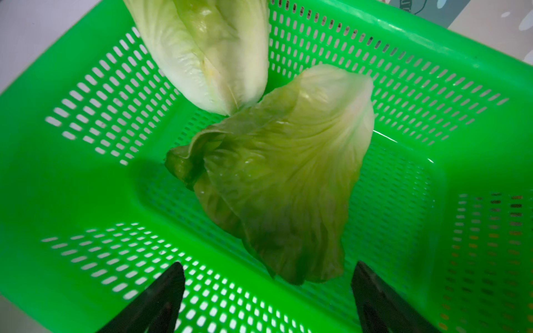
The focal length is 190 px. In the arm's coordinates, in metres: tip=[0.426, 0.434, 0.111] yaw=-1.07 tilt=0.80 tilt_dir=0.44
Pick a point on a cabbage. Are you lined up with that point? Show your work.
Cabbage: at (206, 38)
Going straight down, the gripper lands at: (263, 253)
Error right in the picture ≈ -0.045 m
Error up in the picture ≈ 0.137 m
Picture right, in the arm's axes = (cos(yaw), sin(yaw)) = (cos(-1.07), sin(-1.07)) = (0.480, -0.877)
Picture up, in the arm's axes = (-sin(yaw), cos(yaw)) = (0.877, 0.480)
Move = error right × picture right + error up × picture up = -0.045 × (0.480, -0.877) + 0.137 × (0.877, 0.480) = (0.099, 0.105) m
Target = tip + move = (0.426, 0.434) + (0.099, 0.105) = (0.525, 0.539) m
Distance to move = √(0.099² + 0.105²) = 0.144 m
Lined up (within 0.02 m)? 0.144 ≥ 0.02, so no
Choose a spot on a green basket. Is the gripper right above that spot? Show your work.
Green basket: at (100, 219)
Going straight down, the gripper lands at: (263, 253)
Error right in the picture ≈ -0.130 m
Error up in the picture ≈ 0.025 m
Picture right, in the arm's axes = (cos(yaw), sin(yaw)) = (cos(-1.07), sin(-1.07)) = (0.480, -0.877)
Picture up, in the arm's axes = (-sin(yaw), cos(yaw)) = (0.877, 0.480)
Move = error right × picture right + error up × picture up = -0.130 × (0.480, -0.877) + 0.025 × (0.877, 0.480) = (-0.040, 0.126) m
Target = tip + move = (0.426, 0.434) + (-0.040, 0.126) = (0.386, 0.560) m
Distance to move = √((-0.040)² + 0.126²) = 0.132 m
Lined up (within 0.02 m)? 0.132 ≥ 0.02, so no
